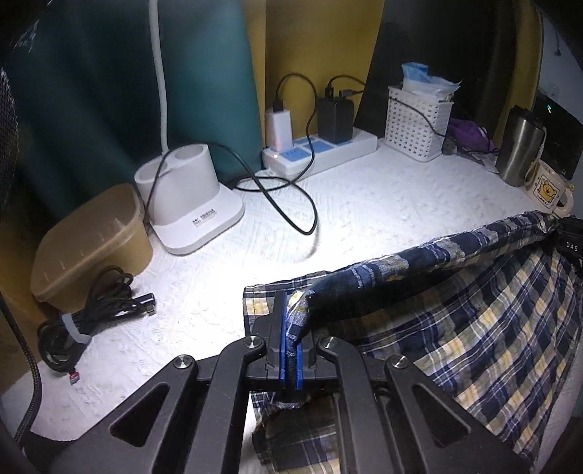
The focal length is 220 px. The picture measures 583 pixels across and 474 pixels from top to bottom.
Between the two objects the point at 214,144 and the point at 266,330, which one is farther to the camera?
the point at 214,144

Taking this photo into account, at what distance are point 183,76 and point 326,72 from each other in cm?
20.3

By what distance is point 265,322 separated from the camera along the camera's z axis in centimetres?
9.2

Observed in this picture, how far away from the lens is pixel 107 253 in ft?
0.487

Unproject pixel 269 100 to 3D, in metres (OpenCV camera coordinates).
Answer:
(-0.028, -0.192, 0.260)

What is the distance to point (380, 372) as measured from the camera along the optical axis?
0.063 meters

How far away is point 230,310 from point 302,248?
88 mm

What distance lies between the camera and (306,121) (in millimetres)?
298

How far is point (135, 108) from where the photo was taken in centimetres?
15.8

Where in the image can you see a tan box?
(91, 244)

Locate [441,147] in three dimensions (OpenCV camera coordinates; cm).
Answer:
(29.1, -18.2, 33.3)

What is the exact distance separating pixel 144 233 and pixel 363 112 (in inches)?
15.17

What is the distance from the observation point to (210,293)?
181 millimetres

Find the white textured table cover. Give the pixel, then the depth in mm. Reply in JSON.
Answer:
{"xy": [364, 204], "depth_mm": 253}

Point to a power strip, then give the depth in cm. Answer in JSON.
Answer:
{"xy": [321, 150], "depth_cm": 29.5}

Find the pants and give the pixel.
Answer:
[474, 310]

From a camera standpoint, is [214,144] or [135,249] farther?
[214,144]

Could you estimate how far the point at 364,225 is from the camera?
23.0 cm

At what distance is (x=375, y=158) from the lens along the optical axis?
13.00 inches

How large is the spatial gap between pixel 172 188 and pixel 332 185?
0.193 metres

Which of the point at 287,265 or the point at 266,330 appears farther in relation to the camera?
the point at 287,265
